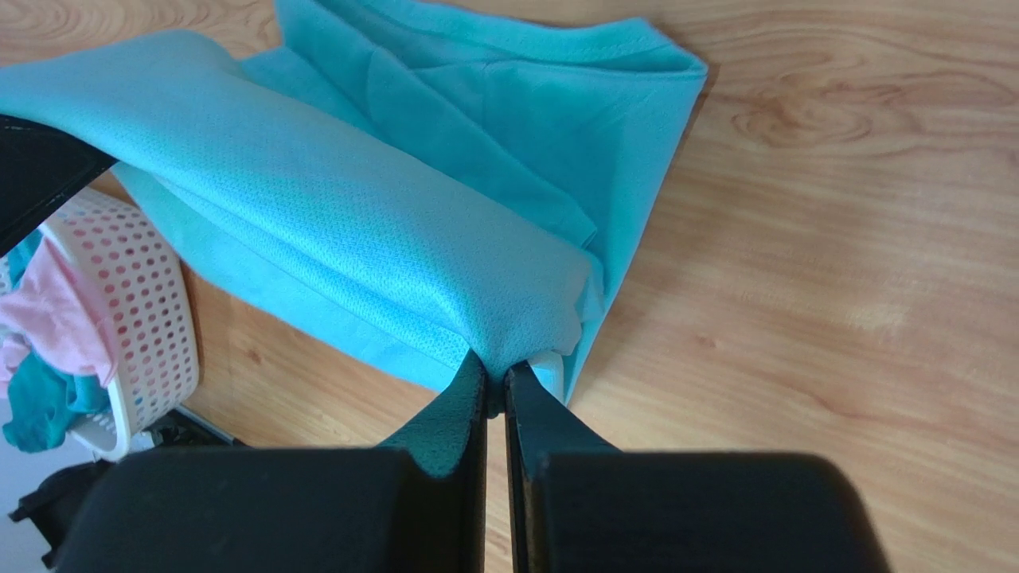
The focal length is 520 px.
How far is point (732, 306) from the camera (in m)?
0.227
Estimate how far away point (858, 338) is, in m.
0.206
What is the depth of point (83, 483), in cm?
44.1
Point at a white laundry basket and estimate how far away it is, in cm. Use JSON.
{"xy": [107, 239], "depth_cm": 39.2}
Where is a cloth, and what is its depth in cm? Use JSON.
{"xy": [394, 176], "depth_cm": 17.0}
